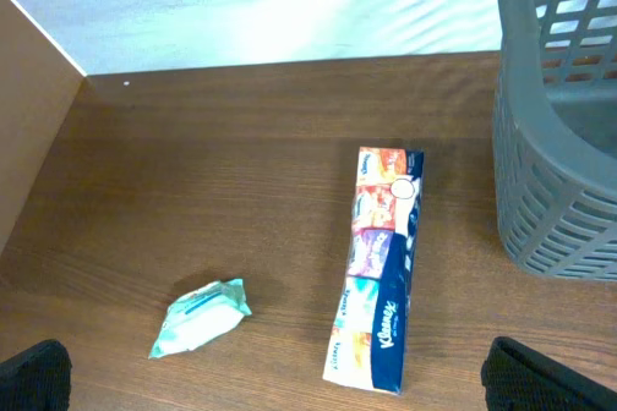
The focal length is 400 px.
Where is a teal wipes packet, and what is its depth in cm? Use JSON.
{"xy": [208, 311], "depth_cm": 44.9}
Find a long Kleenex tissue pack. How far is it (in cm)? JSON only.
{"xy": [366, 352], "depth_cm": 38.2}
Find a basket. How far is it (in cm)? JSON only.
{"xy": [589, 111], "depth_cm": 44.6}
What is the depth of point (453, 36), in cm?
54.5
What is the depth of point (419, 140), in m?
0.525
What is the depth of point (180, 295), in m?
0.523
